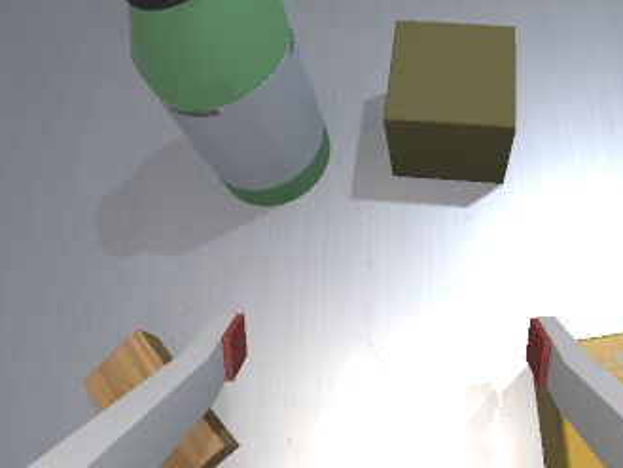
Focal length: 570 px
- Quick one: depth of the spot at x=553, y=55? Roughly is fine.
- 21 centimeters
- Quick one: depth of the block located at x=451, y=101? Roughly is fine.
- 17 centimeters
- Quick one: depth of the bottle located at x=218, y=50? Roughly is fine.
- 14 centimeters
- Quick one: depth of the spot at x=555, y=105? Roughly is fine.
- 21 centimeters
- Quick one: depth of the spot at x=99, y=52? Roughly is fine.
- 27 centimeters
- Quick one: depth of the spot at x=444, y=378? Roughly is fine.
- 18 centimeters
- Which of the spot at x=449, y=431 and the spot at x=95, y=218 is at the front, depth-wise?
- the spot at x=449, y=431
